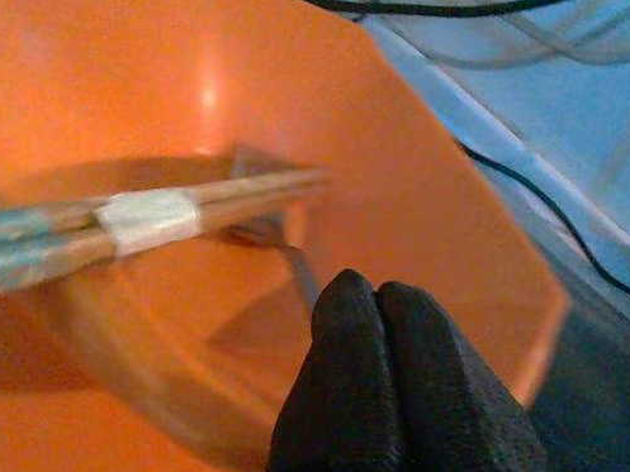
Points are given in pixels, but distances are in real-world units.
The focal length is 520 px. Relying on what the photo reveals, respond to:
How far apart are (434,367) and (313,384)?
16mm

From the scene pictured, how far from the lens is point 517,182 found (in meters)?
0.435

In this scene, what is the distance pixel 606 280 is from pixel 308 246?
0.350 meters

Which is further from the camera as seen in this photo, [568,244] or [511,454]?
[568,244]

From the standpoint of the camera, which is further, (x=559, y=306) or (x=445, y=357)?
(x=559, y=306)

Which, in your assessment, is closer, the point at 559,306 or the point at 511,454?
the point at 511,454

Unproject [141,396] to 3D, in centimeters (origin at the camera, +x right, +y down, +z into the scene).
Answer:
(-2.9, 2.7, 8.4)

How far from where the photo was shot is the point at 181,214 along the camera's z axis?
126mm

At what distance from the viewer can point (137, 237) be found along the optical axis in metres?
0.105

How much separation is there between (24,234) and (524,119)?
41.1 cm

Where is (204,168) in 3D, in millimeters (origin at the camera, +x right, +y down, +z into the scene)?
(-44, -26, 207)

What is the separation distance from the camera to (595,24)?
359mm

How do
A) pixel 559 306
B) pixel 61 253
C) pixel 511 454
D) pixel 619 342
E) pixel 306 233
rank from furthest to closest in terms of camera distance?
1. pixel 619 342
2. pixel 306 233
3. pixel 559 306
4. pixel 61 253
5. pixel 511 454

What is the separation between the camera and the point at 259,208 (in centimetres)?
17.3

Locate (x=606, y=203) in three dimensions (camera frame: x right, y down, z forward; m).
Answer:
(0.249, -0.028, 0.427)

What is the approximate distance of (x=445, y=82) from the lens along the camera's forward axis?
418 mm

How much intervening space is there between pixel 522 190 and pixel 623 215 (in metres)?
0.089

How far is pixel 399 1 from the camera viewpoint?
395mm

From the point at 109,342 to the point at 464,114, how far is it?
39.0cm

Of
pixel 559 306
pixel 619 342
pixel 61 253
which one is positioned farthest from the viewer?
pixel 619 342

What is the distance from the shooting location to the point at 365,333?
0.072 metres

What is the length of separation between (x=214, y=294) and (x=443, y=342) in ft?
0.386

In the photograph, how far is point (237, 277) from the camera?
184 millimetres
